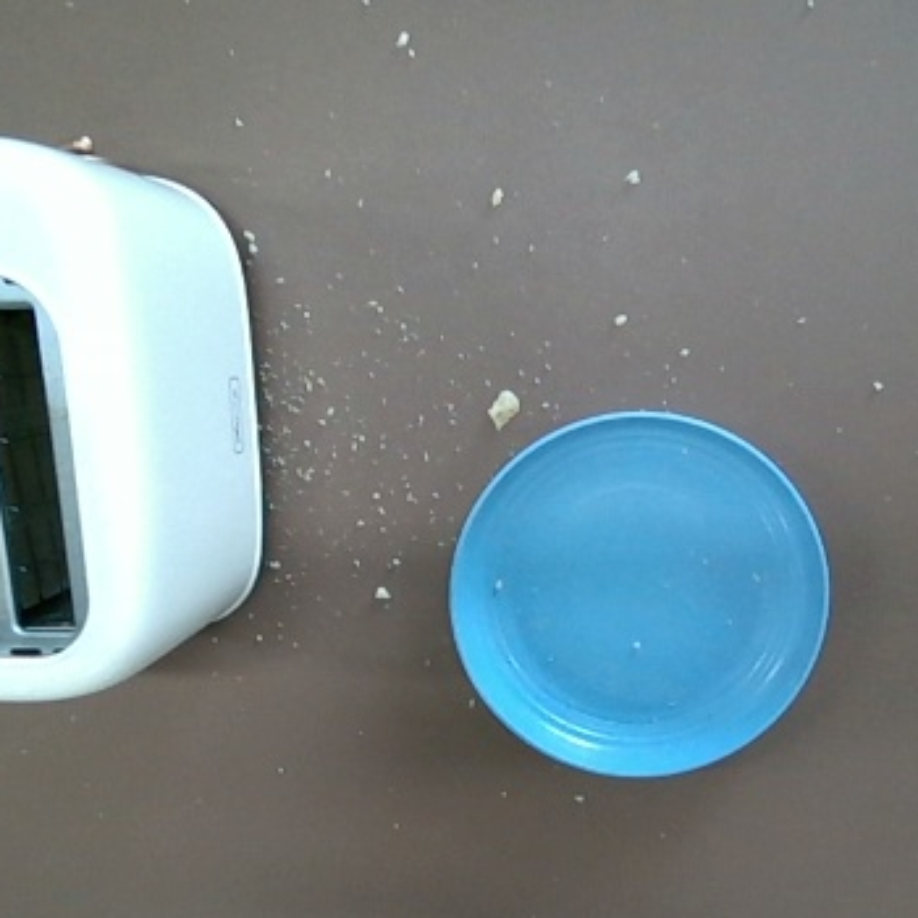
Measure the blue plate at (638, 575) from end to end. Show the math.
True size ≈ 19.9 cm
Edges: (449, 594), (827, 594)
Size in pixels = 827 - 449 = 378 px
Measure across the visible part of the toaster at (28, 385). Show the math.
True size ≈ 21.5 cm
Edges: (4, 137), (60, 696)
Size in pixels = √((60 - 4)² + (696 - 137)²) = 562 px
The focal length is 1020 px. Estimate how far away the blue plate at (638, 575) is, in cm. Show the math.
Depth = focal length · true size / size in pixels = 1020 · 19.9 / 378 = 53.7 cm
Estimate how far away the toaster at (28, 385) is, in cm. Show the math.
Depth = focal length · true size / size in pixels = 1020 · 21.5 / 562 = 39.0 cm
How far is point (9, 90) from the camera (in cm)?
51.0
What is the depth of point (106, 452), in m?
0.393
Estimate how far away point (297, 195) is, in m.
0.515
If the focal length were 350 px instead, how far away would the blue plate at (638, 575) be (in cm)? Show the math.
Depth = focal length · true size / size in pixels = 350 · 19.9 / 378 = 18.4 cm
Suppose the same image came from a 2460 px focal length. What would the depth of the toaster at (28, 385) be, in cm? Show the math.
Depth = focal length · true size / size in pixels = 2460 · 21.5 / 562 = 94.1 cm
